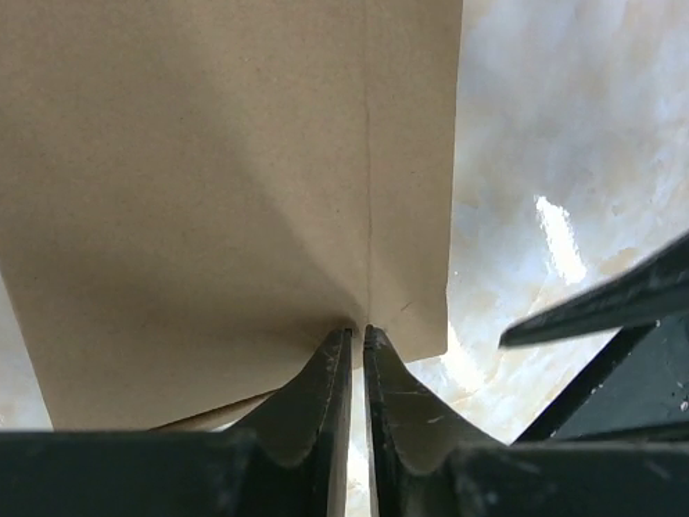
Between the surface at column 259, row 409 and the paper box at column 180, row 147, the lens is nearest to the surface at column 259, row 409.
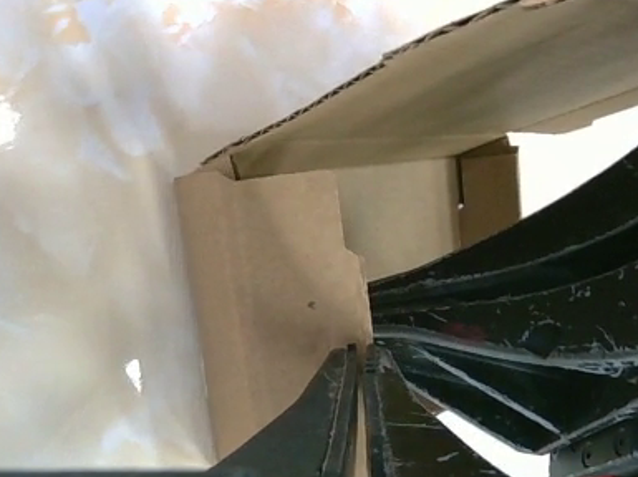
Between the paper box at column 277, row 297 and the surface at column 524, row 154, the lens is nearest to the paper box at column 277, row 297.
